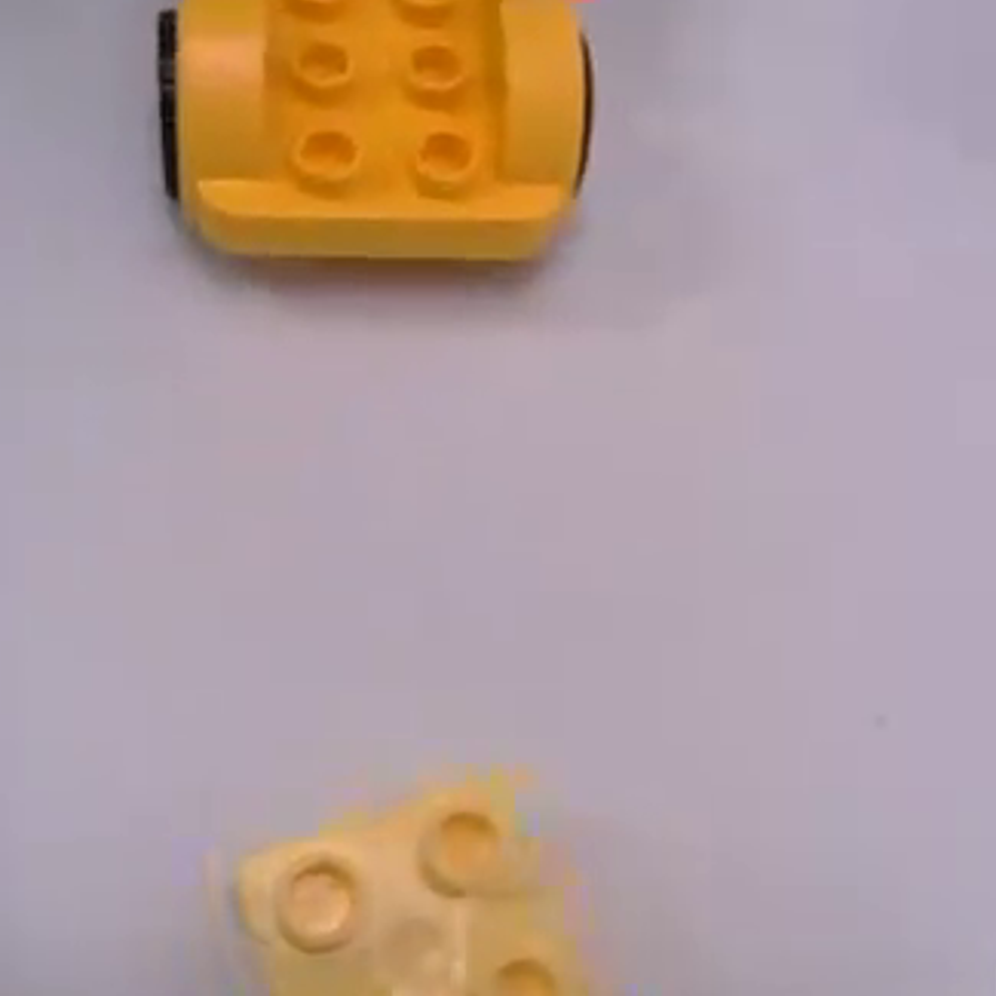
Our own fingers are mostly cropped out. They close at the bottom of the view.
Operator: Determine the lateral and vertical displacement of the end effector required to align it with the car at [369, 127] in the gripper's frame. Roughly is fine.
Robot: 0.01 m to the left, 0.05 m up.
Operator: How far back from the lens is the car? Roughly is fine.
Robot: 0.17 m.
